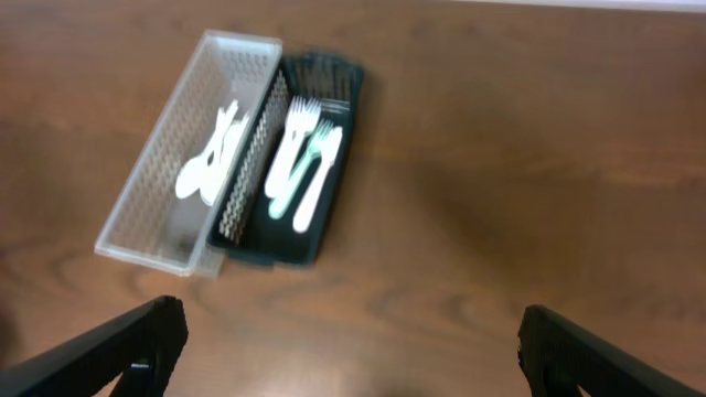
Say whether the arm needs to shift left or right to align with the white handle at pixel 307,205.
left
How far back from the lens is the white handle at pixel 307,205, in millimetres? Digits only.
496
